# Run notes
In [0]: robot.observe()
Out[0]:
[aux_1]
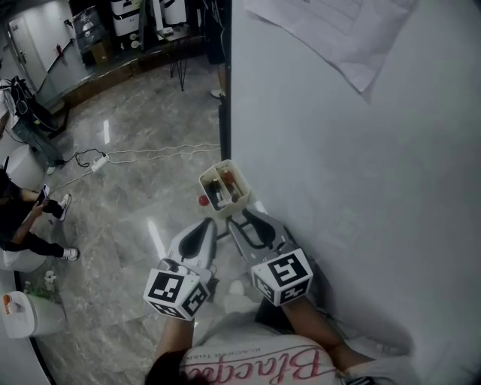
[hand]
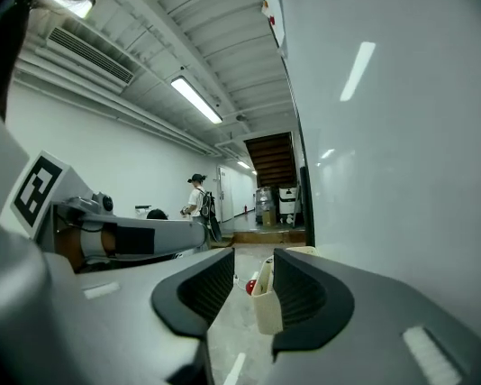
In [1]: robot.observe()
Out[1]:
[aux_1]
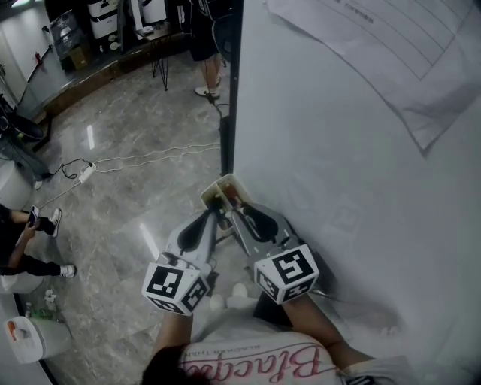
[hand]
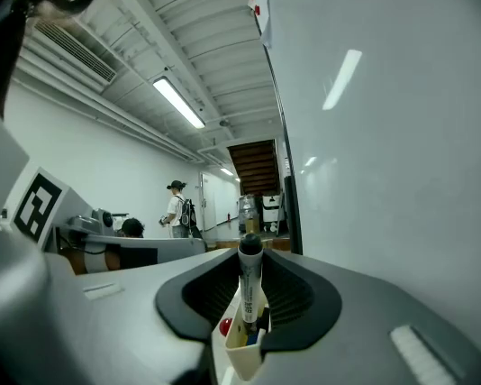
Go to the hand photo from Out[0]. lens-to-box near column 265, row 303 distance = 0.17 metres.
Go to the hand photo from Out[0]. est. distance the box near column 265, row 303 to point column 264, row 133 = 3.11 metres.
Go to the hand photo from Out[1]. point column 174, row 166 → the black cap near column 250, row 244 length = 3.35 metres.
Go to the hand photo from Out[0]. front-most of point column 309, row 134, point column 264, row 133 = Point column 309, row 134.
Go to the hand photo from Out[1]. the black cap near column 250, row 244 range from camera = 0.09 metres.
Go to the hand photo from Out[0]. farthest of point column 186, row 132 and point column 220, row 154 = Point column 220, row 154.
